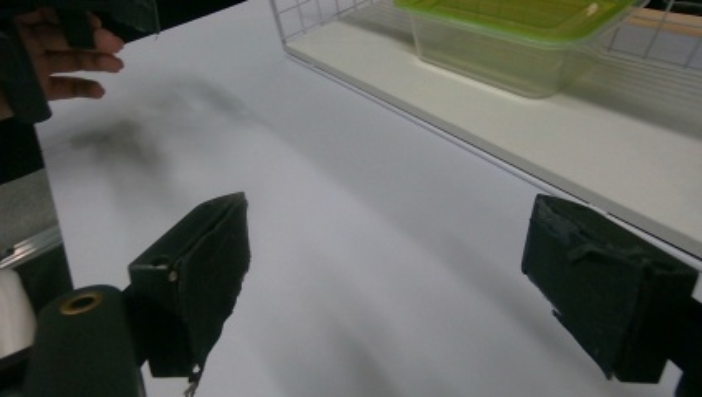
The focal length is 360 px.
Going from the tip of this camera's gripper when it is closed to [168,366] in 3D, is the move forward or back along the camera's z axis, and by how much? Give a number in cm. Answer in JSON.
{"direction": "back", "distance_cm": 4.5}

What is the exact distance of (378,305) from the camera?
18.1cm

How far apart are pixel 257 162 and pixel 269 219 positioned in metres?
0.06

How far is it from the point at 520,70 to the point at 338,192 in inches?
6.06

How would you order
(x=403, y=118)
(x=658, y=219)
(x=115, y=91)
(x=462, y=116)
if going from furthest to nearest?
1. (x=115, y=91)
2. (x=403, y=118)
3. (x=462, y=116)
4. (x=658, y=219)

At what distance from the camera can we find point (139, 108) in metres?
0.36

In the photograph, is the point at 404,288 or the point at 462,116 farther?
the point at 462,116

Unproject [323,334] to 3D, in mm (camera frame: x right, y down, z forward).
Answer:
(-13, 67, 175)

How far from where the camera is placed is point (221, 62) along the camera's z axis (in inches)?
16.37

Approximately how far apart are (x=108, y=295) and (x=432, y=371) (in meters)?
0.14

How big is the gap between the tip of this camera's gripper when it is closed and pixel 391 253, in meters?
0.09

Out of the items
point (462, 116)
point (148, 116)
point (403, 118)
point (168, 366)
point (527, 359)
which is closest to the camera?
point (168, 366)

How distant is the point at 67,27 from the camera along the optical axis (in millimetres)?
261

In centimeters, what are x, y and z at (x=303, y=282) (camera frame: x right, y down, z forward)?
(-2.5, 4.6, 19.7)

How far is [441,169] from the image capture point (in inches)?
9.56

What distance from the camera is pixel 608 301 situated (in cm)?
6.8

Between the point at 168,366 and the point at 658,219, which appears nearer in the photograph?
the point at 168,366

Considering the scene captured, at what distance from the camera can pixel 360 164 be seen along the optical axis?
0.26 metres

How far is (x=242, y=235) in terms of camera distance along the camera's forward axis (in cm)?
8.7

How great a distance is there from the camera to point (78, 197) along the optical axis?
27.7cm

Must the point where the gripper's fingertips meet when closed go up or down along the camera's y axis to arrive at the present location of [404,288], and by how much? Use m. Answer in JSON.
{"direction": "down", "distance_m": 0.040}

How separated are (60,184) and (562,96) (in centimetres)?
39.6

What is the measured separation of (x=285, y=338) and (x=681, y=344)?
151mm

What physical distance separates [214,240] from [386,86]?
0.26 m

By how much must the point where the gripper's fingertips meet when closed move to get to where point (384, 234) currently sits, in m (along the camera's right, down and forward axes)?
(0.011, 0.015, 0.100)

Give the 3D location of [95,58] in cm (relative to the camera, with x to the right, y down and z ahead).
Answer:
(-20.7, -11.3, 29.0)

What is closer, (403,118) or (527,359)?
(527,359)
